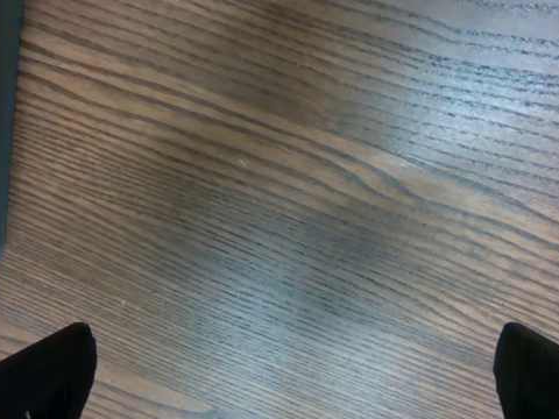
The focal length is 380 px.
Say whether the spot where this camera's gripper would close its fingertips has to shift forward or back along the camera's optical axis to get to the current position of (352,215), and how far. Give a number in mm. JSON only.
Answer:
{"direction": "forward", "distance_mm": 71}

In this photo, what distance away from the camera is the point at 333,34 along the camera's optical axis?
0.148m

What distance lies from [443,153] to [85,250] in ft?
0.579

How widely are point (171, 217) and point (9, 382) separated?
11.5 cm

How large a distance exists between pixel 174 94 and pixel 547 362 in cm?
15.7

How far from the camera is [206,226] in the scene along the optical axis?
0.179m

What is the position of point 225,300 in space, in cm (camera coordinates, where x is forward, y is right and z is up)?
(18.8, -2.7, -4.5)

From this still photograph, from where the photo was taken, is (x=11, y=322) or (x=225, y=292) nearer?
(x=225, y=292)

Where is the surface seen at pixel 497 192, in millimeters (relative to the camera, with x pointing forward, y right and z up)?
(152, 90, 7)

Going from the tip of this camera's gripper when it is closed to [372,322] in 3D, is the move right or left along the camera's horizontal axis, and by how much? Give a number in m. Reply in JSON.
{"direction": "right", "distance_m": 0.042}

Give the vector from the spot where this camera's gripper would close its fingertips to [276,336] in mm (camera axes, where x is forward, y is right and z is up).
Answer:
(94, -3, -30)

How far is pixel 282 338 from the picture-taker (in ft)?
0.619

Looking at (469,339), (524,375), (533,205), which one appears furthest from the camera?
(469,339)

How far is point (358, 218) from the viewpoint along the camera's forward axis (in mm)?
166

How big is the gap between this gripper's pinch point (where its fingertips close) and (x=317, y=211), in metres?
0.082

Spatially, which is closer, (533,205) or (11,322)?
(533,205)

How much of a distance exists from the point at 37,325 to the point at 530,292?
253mm

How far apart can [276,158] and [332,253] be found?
5.0 cm

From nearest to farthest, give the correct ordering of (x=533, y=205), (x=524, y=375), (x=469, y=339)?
(x=524, y=375), (x=533, y=205), (x=469, y=339)

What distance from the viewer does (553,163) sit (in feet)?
0.478

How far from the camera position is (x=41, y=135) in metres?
0.181

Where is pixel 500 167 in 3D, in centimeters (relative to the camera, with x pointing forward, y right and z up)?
(15.0, 8.9, 1.7)

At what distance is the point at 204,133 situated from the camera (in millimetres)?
167

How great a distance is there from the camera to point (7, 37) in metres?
0.163

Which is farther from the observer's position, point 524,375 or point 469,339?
point 469,339

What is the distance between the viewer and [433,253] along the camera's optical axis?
164 mm

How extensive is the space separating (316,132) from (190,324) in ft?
0.382
